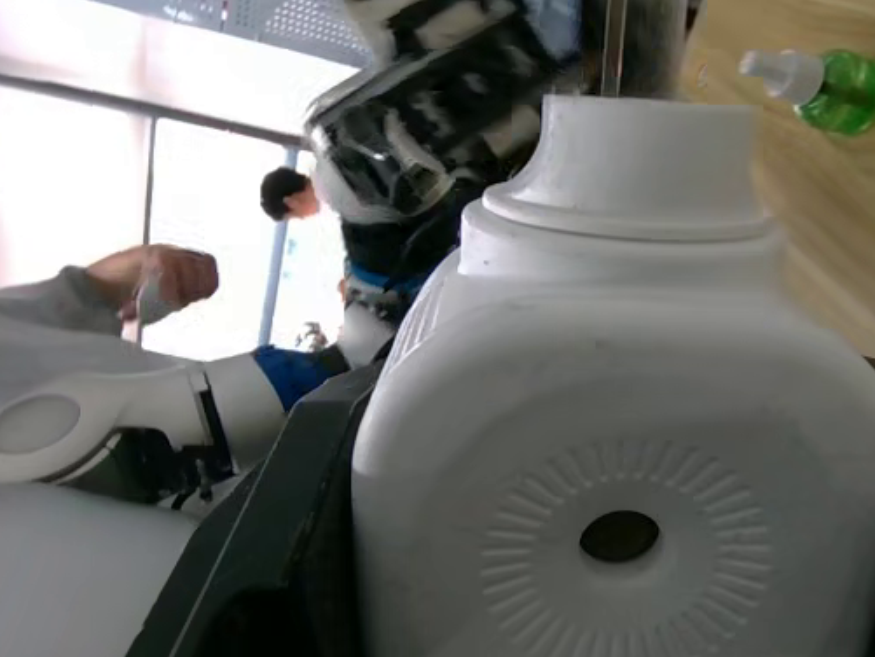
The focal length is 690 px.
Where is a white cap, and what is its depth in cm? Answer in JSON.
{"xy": [790, 72], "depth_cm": 37.0}
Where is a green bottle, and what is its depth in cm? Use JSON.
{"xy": [837, 89], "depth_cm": 37.5}
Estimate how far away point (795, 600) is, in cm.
7.0
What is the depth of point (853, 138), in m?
0.40
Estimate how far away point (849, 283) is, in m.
0.39
